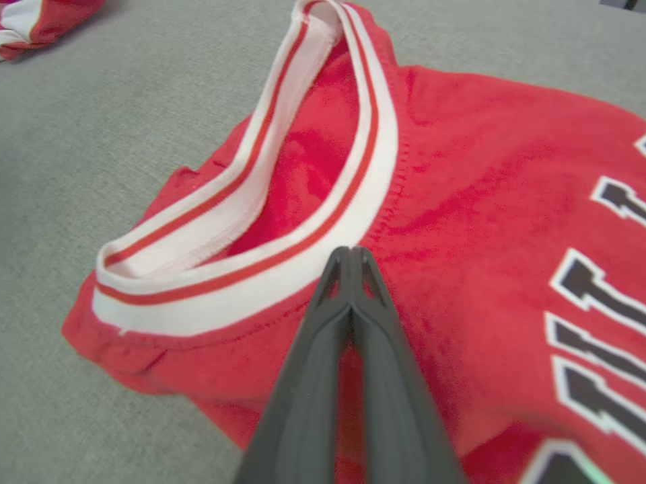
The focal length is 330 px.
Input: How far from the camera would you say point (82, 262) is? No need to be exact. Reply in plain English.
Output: I'd say 0.17 m.
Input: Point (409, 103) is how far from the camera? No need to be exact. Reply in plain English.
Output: The camera is 0.14 m from point (409, 103).
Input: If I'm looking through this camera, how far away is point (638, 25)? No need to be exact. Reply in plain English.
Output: Estimated at 0.20 m.
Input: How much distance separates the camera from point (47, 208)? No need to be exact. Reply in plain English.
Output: It's 0.19 m away.
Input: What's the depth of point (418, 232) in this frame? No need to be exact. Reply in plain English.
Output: Around 0.12 m.
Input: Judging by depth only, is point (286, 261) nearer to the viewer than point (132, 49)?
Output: yes
